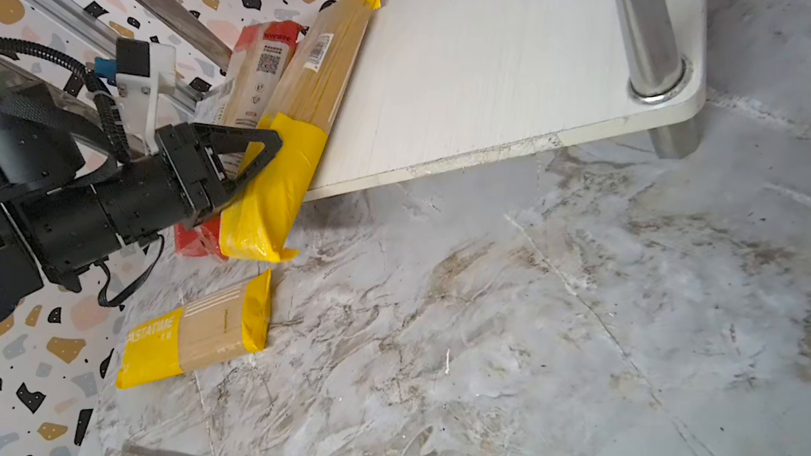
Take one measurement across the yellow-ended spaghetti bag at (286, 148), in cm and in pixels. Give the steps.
Real size: about 25.9 cm
Edges: (250, 259), (335, 4)
Size in pixels = sqrt((335 - 250)^2 + (259 - 4)^2) = 269 px
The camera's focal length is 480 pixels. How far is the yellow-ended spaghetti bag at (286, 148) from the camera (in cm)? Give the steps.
Depth = focal length * real size / size in pixels = 480 * 25.9 / 269 = 46.2 cm
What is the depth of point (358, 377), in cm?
42.2
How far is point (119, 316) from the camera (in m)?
0.84
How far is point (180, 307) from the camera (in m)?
0.62
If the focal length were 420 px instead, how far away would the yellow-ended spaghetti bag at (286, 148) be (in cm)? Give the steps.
Depth = focal length * real size / size in pixels = 420 * 25.9 / 269 = 40.4 cm
